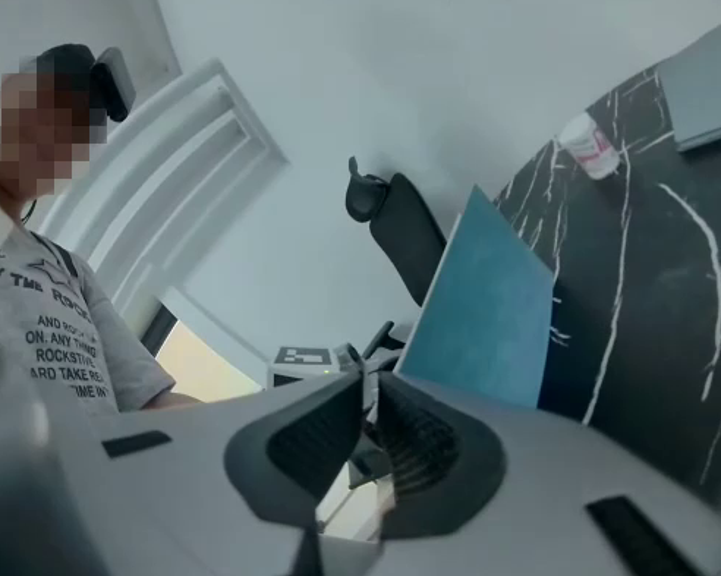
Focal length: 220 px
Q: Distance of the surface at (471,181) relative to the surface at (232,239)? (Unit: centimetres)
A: Close to 116.2 cm.
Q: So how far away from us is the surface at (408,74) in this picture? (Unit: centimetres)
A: It's roughly 42.3 cm from the lens.
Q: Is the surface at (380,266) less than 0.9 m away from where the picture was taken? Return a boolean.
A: False
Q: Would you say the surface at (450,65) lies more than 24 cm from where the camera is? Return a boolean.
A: True
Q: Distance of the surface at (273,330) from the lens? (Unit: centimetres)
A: 107.2 cm.
